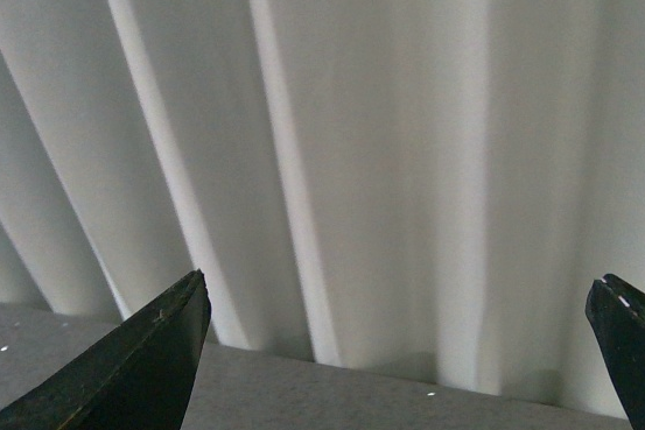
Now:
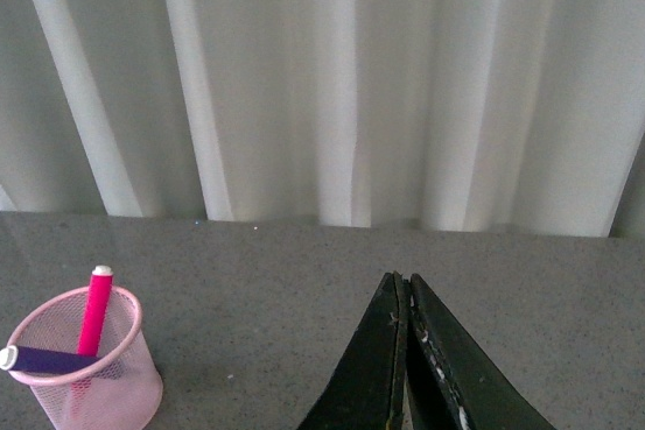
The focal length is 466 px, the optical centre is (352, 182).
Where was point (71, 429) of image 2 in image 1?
out of view
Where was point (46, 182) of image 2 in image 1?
hidden
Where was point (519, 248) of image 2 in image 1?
out of view
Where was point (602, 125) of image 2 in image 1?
out of view
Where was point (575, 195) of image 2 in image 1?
out of view
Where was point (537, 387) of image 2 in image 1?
out of view
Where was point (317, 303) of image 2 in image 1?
out of view
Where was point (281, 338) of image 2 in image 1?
out of view
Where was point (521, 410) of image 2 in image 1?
on the gripper
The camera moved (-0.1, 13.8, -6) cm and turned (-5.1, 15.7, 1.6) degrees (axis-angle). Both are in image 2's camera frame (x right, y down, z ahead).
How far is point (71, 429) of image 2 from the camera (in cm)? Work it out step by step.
Same point in image 1: out of view, so can't triangulate
Estimated depth ≈ 33.7 cm
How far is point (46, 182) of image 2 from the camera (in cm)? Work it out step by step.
Same point in image 1: hidden, so can't triangulate
Estimated depth ≈ 64.2 cm
